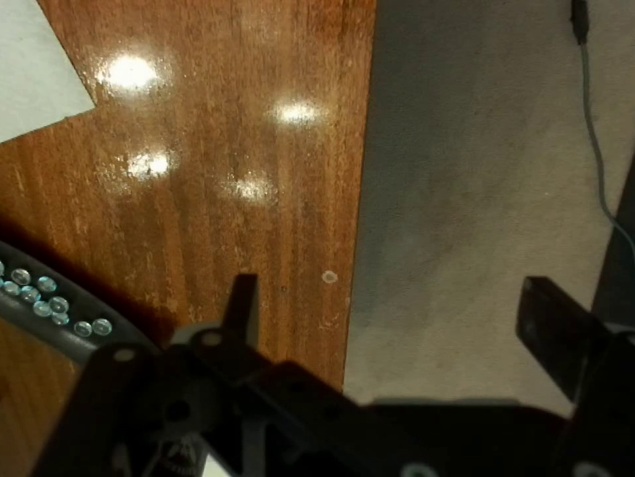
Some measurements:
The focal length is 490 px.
Q: Tell me the distance from the viewpoint to point x=555, y=103.
Options: 788mm | 530mm | 1172mm
A: 1172mm
Q: What's the depth of the counter at pixel x=292, y=239 in this frame?
Options: 461mm | 45mm | 212mm | 98mm
A: 461mm
Q: What distance is point x=41, y=38 from the camera at?
Options: 371mm | 225mm
A: 371mm
Q: Let me know the depth of point x=29, y=219.
Options: 930mm | 464mm | 657mm
A: 464mm
Q: Point x=204, y=350 closer than point x=374, y=235?
Options: No | Yes
A: Yes
